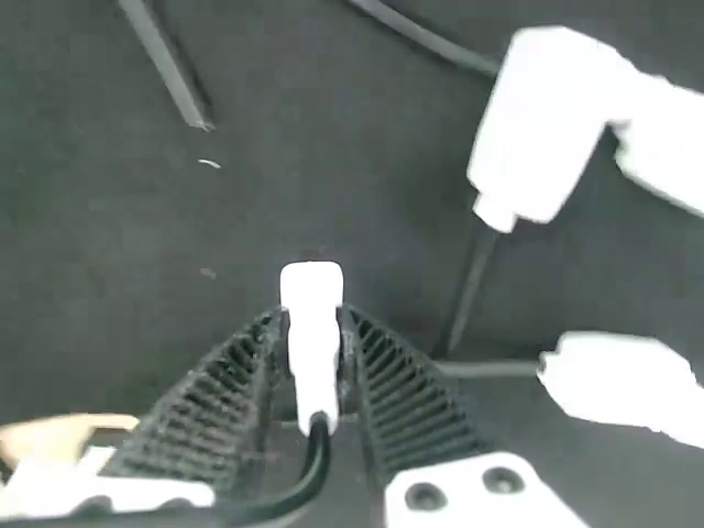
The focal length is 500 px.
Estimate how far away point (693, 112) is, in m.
0.153
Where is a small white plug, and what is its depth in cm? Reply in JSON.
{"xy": [310, 304], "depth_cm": 12.6}
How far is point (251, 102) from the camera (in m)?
0.155
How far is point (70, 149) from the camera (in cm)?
15.5
